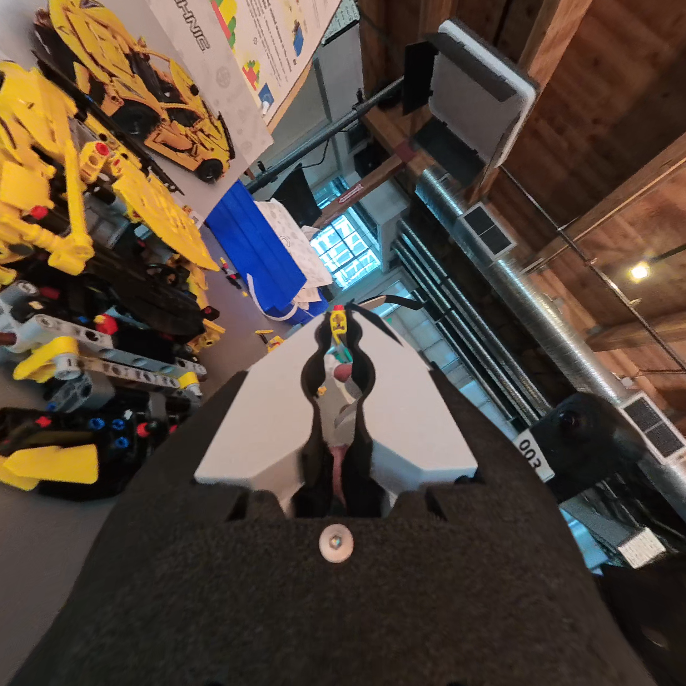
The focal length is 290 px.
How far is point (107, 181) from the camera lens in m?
0.165

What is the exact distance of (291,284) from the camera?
0.522 m

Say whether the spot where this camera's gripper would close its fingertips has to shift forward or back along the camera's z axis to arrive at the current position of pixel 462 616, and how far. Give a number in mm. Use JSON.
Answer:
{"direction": "back", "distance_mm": 111}

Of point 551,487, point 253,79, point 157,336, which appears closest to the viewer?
point 157,336

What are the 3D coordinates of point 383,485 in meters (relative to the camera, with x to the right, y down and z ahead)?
(0.010, 0.036, 0.073)

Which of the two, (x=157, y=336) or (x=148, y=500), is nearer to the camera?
(x=148, y=500)

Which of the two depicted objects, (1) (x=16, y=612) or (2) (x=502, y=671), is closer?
(2) (x=502, y=671)

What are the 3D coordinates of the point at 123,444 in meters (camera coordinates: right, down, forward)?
(-0.086, 0.040, 0.113)

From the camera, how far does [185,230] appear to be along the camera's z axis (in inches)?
7.22

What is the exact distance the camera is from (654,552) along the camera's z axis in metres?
2.485

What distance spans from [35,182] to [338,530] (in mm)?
183

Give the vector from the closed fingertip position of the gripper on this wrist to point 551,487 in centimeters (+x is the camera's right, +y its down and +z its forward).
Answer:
(12.8, 10.3, 2.4)

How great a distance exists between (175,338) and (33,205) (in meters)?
0.086

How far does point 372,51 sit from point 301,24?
4.964m

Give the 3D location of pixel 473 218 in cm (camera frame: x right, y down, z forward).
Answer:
(156.1, -149.7, 345.1)

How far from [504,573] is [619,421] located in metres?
0.172

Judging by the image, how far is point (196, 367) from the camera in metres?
0.180

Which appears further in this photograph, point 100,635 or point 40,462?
point 40,462

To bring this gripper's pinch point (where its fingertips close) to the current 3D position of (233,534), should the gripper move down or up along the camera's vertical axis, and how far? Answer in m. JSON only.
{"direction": "down", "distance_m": 0.048}

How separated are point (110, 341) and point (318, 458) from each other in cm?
11.8

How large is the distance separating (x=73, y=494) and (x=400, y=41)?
17.351 feet

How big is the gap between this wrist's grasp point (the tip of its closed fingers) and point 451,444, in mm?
94

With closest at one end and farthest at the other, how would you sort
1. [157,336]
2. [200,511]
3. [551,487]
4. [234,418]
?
[200,511] → [234,418] → [157,336] → [551,487]

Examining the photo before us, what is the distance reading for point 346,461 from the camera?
0.162 metres

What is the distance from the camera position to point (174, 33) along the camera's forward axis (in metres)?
0.275

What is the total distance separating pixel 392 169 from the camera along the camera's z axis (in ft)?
14.686

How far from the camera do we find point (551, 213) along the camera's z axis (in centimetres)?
333.3
